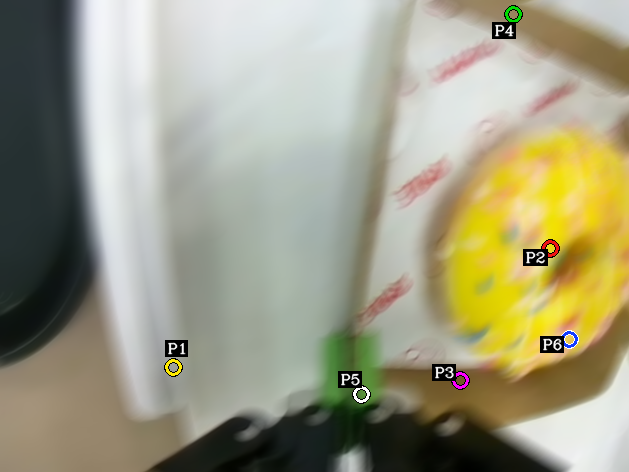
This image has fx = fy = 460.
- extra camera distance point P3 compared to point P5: 52 mm
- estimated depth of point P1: 131 mm
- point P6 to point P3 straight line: 44 mm
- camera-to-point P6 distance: 138 mm
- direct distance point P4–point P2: 75 mm
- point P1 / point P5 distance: 58 mm
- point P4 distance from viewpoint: 125 mm
